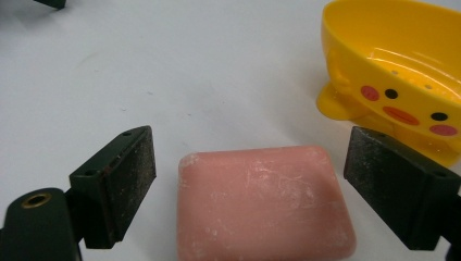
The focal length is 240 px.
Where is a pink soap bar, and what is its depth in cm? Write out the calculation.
Location: (263, 210)
Edge pixels: (178, 204), (344, 202)
Span in pixels = sqrt((344 - 178)^2 + (204 - 202)^2) = 166 px
Actual span: about 7.4 cm
Depth = focal length * actual span / span in pixels = 240 * 7.4 / 166 = 10.7 cm
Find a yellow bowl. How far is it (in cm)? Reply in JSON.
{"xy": [390, 39], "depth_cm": 15.0}
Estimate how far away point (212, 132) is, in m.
0.157
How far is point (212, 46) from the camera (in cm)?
20.3
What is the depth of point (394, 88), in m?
0.109
